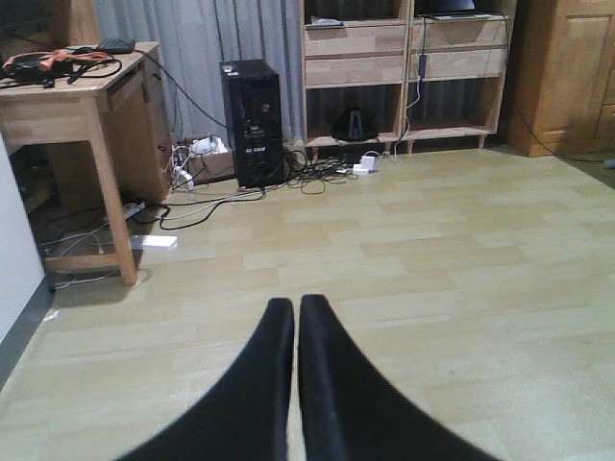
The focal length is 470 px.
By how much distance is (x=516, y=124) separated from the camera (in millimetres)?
2886

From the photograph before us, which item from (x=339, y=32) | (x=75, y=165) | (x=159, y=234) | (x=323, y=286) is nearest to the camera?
(x=323, y=286)

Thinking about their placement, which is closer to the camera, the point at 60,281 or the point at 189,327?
the point at 189,327

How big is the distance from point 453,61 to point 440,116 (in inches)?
23.11

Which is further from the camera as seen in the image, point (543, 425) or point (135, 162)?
point (135, 162)

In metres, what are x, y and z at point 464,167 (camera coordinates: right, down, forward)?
(0.953, -0.246, 2.709)

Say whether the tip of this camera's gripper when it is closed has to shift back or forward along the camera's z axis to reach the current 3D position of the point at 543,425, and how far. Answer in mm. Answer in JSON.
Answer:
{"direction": "forward", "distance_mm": 1040}

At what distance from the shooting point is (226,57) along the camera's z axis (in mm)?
2936

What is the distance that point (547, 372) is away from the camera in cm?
131.4

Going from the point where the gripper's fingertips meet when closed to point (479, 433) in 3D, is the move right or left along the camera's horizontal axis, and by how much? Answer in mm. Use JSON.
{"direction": "right", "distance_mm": 438}

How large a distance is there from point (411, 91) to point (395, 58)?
0.238m

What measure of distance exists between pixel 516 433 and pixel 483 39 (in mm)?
2156

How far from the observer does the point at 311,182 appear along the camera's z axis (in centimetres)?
258.6

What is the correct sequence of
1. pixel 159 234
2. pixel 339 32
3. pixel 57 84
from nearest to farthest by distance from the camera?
1. pixel 57 84
2. pixel 159 234
3. pixel 339 32

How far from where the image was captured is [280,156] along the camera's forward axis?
98.86 inches

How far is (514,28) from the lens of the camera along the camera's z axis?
278.9 cm

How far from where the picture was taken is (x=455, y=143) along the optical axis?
3085 mm

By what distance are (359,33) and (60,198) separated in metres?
1.766

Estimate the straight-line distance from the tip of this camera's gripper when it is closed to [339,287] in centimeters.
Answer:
160.4

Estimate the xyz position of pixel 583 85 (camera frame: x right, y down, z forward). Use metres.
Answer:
(1.585, -0.691, 2.647)

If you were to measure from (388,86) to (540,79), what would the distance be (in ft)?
2.719

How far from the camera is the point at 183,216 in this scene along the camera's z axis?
226.4cm

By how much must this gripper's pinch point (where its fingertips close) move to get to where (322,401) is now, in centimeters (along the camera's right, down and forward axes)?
(0.4, 0.0, -4.6)

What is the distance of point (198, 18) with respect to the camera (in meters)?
2.819

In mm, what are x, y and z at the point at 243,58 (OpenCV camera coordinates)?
(-327, -946, 2949)

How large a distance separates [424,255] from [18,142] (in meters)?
1.474

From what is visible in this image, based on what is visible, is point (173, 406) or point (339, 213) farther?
point (339, 213)
